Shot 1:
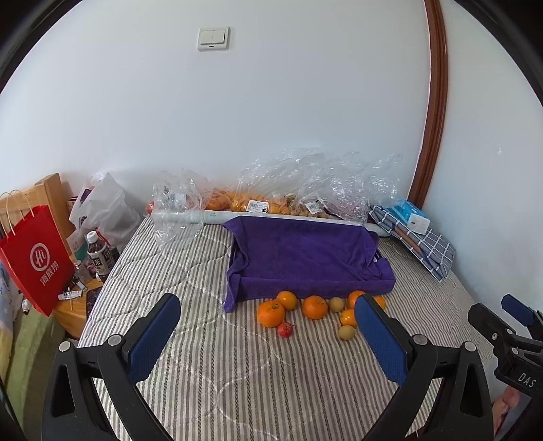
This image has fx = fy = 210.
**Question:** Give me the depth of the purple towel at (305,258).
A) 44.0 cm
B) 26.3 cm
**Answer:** A)

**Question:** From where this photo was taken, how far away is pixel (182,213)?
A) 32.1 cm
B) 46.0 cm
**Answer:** B)

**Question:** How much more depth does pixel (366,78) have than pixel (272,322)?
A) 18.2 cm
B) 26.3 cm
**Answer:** A)

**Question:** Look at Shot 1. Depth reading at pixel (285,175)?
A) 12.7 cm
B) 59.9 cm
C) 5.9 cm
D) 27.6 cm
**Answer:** B)

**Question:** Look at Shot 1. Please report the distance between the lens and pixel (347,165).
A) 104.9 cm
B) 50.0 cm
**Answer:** B)

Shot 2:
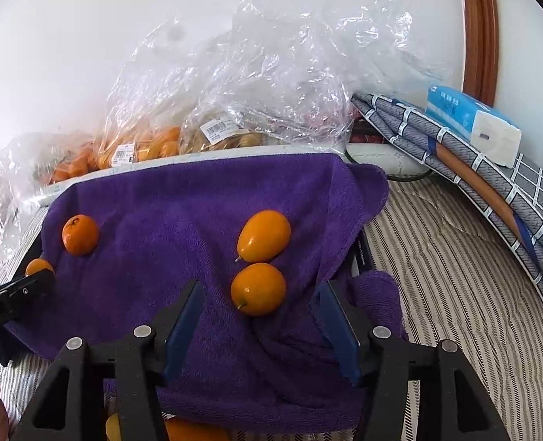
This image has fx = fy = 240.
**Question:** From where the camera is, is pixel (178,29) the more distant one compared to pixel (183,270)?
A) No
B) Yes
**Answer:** B)

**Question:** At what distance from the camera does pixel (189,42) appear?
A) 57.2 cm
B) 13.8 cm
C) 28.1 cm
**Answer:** C)

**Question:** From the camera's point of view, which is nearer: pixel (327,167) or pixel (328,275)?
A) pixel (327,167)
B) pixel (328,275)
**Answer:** B)

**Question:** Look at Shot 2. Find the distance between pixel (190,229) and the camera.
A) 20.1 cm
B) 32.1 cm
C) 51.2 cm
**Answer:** A)

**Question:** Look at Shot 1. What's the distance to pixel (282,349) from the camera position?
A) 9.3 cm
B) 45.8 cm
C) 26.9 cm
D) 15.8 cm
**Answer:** C)

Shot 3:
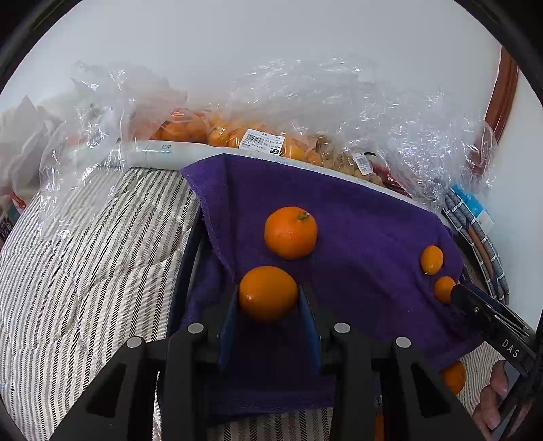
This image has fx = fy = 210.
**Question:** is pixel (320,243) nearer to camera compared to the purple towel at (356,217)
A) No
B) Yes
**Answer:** B)

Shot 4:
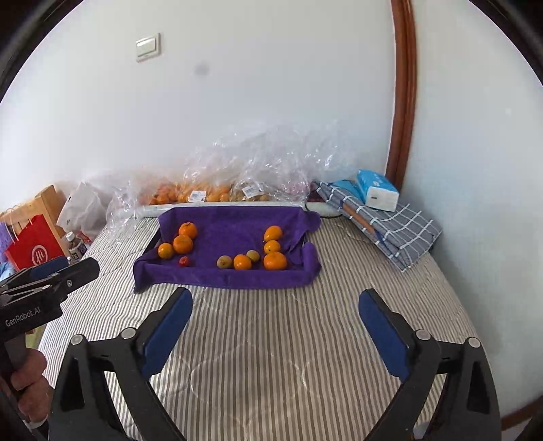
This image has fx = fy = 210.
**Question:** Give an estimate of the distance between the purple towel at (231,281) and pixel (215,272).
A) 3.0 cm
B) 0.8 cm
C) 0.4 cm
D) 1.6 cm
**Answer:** A)

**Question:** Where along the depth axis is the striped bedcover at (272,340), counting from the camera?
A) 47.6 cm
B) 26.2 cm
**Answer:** B)

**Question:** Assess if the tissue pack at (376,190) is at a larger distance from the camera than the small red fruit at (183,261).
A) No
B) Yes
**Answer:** B)

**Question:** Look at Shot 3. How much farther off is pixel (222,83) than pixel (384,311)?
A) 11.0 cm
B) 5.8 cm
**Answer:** A)

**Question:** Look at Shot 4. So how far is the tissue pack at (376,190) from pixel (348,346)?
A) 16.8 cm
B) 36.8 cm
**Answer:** B)

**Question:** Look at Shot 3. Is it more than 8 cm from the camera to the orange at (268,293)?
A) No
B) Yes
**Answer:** B)

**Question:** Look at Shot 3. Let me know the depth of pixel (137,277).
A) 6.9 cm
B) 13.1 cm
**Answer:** B)

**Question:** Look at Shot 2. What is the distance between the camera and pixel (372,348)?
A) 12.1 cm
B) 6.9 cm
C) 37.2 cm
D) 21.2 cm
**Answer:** B)

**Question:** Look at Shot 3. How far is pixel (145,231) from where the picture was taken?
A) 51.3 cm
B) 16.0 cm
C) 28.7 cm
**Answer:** B)

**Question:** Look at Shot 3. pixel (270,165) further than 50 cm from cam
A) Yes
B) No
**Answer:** B)

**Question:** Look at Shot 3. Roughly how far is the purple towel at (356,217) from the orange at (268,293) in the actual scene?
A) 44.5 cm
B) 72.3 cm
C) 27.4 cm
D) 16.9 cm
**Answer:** D)

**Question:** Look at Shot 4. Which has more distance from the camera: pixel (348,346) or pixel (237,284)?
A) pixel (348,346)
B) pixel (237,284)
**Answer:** B)

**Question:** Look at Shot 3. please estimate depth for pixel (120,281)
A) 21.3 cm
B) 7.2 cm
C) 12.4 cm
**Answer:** C)

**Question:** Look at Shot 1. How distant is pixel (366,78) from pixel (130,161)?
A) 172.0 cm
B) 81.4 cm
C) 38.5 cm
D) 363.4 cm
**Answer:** B)

